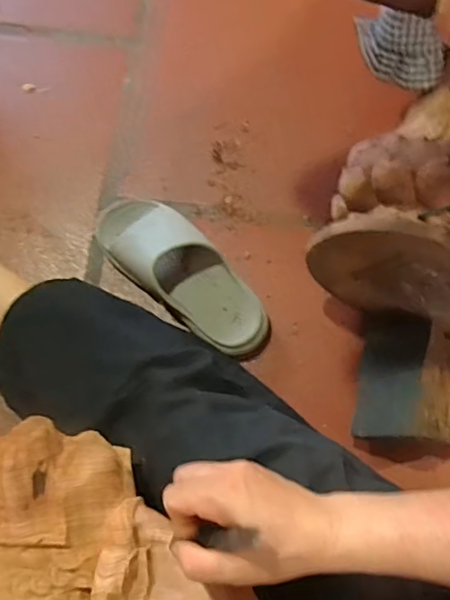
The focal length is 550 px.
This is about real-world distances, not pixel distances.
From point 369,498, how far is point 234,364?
29.9cm

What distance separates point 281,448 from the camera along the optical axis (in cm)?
47.8

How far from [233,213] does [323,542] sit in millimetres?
488

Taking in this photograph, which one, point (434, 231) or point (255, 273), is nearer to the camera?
point (434, 231)

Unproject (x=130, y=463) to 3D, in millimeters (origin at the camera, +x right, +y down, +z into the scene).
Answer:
(-85, 147, 495)

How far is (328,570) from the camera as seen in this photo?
1.112 feet

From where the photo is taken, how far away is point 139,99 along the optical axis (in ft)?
2.678

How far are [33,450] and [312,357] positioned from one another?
348 mm

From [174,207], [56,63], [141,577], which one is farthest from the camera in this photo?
[56,63]

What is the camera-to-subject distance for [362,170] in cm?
55.8

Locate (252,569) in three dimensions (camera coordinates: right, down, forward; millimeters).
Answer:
(18, 174, 345)

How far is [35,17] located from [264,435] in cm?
75.0

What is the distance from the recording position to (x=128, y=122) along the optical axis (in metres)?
0.803

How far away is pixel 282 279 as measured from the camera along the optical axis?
711mm

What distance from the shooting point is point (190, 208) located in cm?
74.0

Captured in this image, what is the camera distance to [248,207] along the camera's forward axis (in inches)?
29.32

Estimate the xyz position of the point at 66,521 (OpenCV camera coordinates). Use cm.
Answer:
(-12.2, 17.1, 42.4)

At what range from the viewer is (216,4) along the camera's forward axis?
849 mm

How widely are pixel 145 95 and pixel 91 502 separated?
59.6cm

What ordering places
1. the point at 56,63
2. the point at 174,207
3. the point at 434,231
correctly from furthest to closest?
1. the point at 56,63
2. the point at 174,207
3. the point at 434,231

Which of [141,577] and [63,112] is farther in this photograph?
[63,112]

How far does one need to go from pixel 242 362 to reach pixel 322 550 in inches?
13.61
